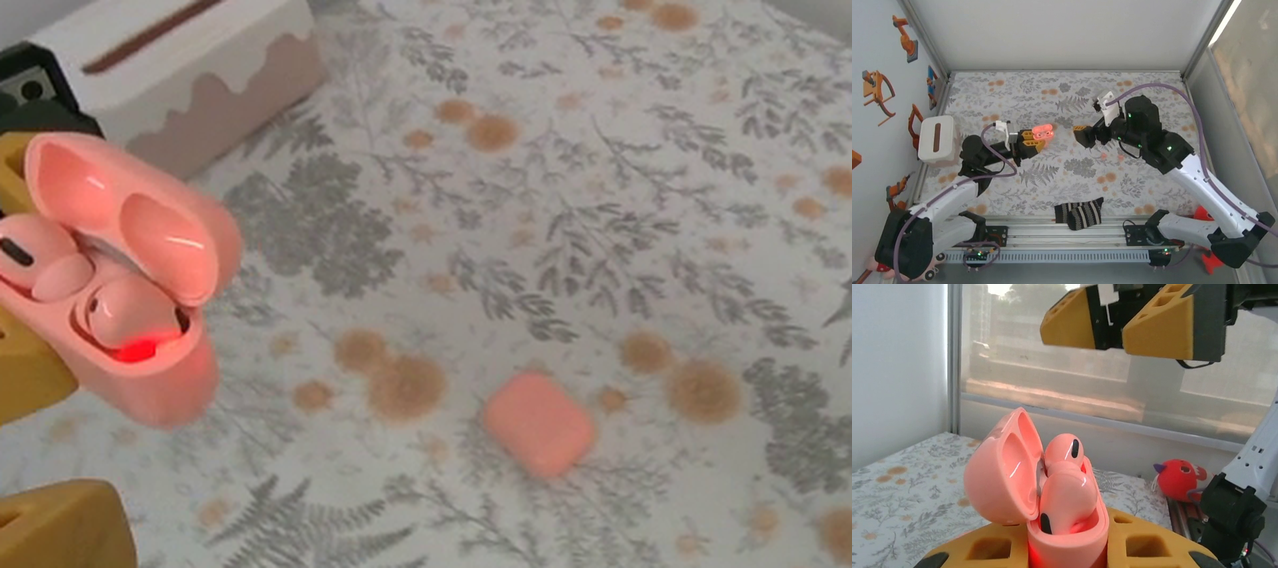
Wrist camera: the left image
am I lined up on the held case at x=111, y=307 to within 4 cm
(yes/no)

No

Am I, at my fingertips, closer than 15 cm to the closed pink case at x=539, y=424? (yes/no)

No

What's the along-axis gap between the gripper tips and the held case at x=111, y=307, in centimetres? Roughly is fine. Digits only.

8

